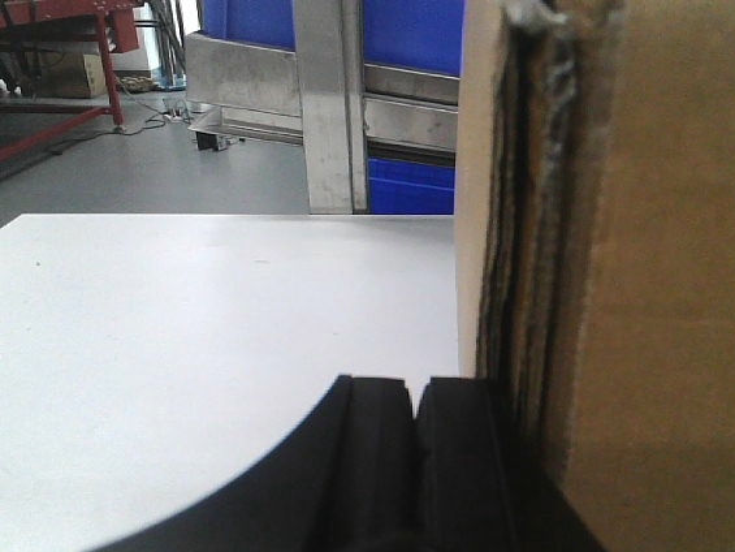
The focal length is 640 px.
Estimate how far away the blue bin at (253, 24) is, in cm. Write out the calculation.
Actual size ~ 9.4 cm
Endpoints: (203, 24), (292, 24)
Size in pixels = 292 - 203 = 89 px
Depth = focal length * actual size / size in pixels = 640 * 9.4 / 89 = 67.6 cm
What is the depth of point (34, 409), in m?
0.423
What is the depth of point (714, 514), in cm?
9.8
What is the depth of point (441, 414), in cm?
9.7
